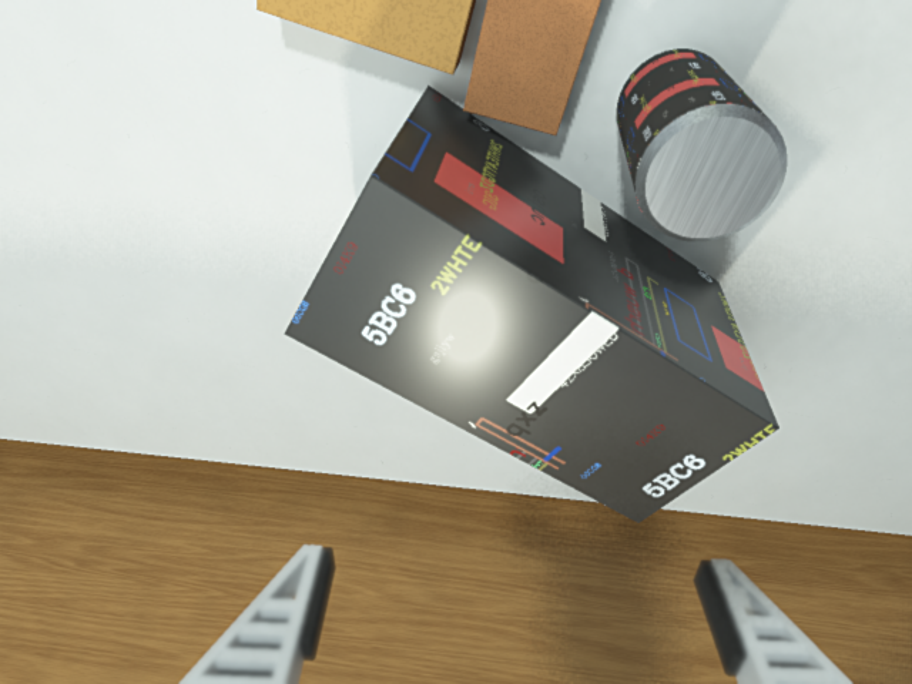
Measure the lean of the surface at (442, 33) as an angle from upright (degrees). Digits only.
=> 90
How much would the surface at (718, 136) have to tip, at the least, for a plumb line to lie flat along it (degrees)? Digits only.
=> 90
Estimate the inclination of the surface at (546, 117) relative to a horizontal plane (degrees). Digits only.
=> 0
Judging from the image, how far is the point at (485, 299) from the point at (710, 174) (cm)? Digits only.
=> 12
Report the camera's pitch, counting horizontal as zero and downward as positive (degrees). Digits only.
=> 52
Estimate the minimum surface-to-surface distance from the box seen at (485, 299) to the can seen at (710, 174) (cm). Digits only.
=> 4
